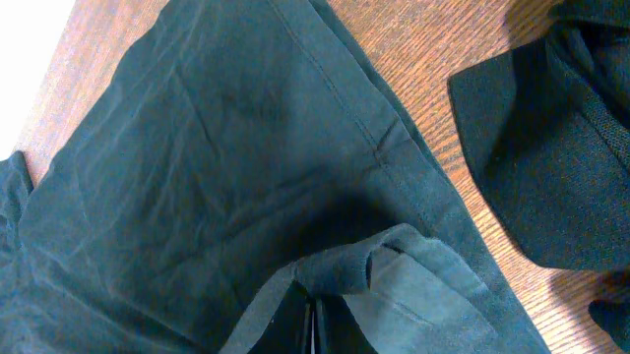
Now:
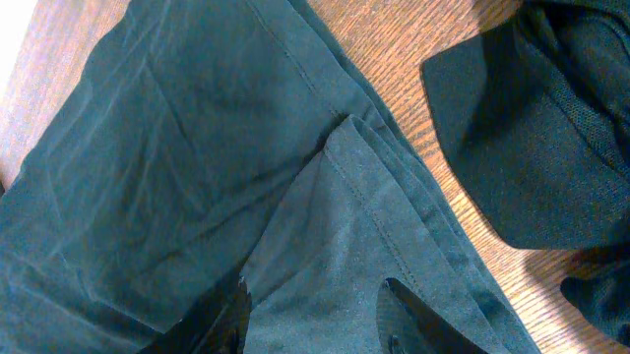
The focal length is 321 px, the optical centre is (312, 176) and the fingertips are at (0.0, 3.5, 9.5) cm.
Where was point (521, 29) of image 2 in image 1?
[554, 47]
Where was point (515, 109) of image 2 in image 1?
[546, 127]
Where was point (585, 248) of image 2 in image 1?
[615, 270]
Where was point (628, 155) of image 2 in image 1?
out of view
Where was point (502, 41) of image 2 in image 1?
[533, 59]
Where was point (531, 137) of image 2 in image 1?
[562, 156]
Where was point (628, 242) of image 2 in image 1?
out of view
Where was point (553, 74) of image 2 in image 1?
[588, 94]
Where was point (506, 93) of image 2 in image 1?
[537, 111]
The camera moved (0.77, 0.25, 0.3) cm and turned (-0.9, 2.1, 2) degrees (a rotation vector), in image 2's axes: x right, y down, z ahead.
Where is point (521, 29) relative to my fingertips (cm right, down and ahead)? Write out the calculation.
Match in image 1: (554, 47)
Lens distortion: small
Without the rotation = (554, 47) rotated by (0.9, -2.1, -2) degrees = (533, 37)
Shift in x = 533 - 521 = 12 px
Pixels from centre = 533 - 312 = 221 px
Depth = (focal length * move right - pixels from centre * move ahead) / shift = (321 * 0.77 - 221 * 0.3) / 12 = (247.17 - 66.3) / 12 = 180.87 / 12 = 15.1 cm
Right of the camera ≈ 10.0 cm
Down from the camera ≈ -7.0 cm
Offset = (right, down, depth) - fingertips = (10.0, -7.0, 15.1) - (0.0, 3.5, 9.5) = (10.0, -10.5, 5.6) cm
Would closing now pinch that exact spot? no
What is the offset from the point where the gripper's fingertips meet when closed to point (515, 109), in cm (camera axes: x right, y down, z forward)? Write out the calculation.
Match in image 1: (546, 127)
Lens distortion: small, but the point shifts too little to triangulate reliably
Depth by eye ≈ 14.2 cm
Right of the camera = (x - centre x) * depth / focal length = (515 - 312) * 14.2 / 321 = 9.0 cm
Down from the camera = (y - centre y) * depth / focal length = (109 - 176) * 14.2 / 321 = -3.0 cm
Offset = (right, down, depth) - fingertips = (9.0, -3.0, 14.2) - (0.0, 3.5, 9.5) = (9.0, -6.5, 4.7) cm
Would closing now pinch that exact spot? no
